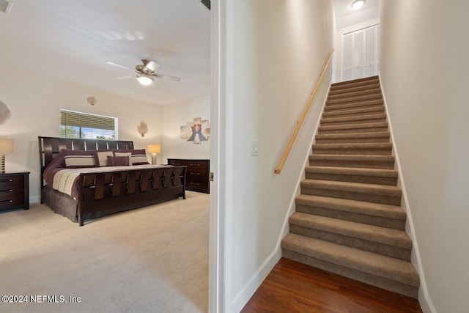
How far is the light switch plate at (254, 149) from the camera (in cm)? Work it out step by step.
Edge pixels: (254, 140), (254, 156)
True size ≈ 12.1 cm
Apparent size = 156 − 140 = 16 px
Focal length ≈ 190 px
Distance from the camera = focal length × true size ÷ apparent size = 190 × 12.1 ÷ 16 = 143.7 cm
